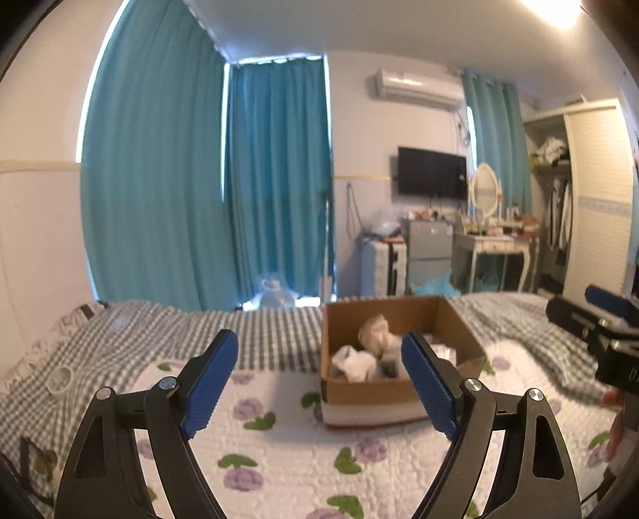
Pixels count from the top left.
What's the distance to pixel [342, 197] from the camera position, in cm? About 202.4 centimeters.
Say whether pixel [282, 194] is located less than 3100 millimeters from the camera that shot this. Yes.
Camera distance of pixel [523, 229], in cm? About 166.5 centimeters.
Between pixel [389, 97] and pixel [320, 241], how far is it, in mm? About 1510 millimeters.
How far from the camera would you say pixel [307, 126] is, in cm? About 189.8 centimeters.
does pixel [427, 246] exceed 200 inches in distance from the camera No.
